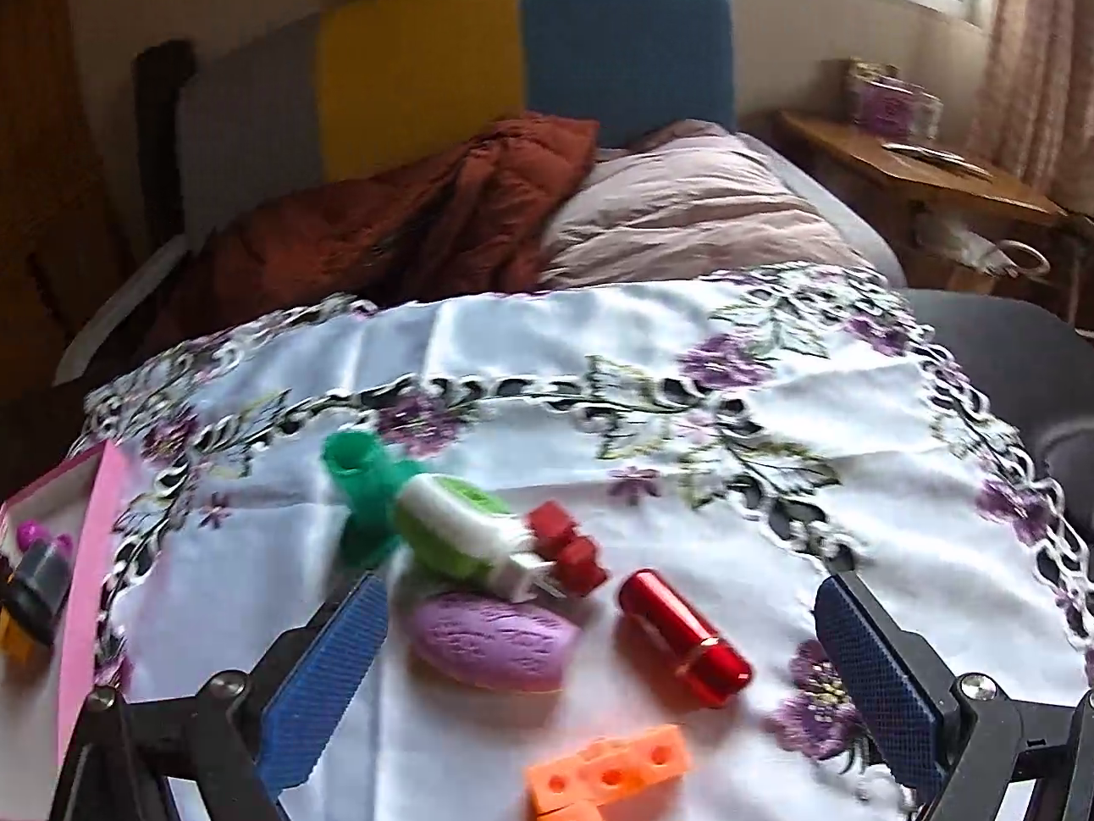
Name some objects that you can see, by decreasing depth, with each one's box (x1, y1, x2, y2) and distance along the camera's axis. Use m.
1. wooden desk: [776, 111, 1066, 227], 0.685 m
2. brown blanket: [144, 113, 598, 353], 0.594 m
3. red plastic block: [526, 500, 577, 559], 0.232 m
4. green plastic object: [322, 430, 423, 569], 0.231 m
5. red plastic block: [552, 536, 609, 596], 0.225 m
6. purple soap bar: [408, 592, 580, 692], 0.196 m
7. red cylinder: [617, 569, 754, 707], 0.193 m
8. orange plastic block: [632, 724, 692, 785], 0.166 m
9. orange plastic block: [579, 744, 646, 805], 0.161 m
10. orange plastic block: [525, 755, 589, 815], 0.159 m

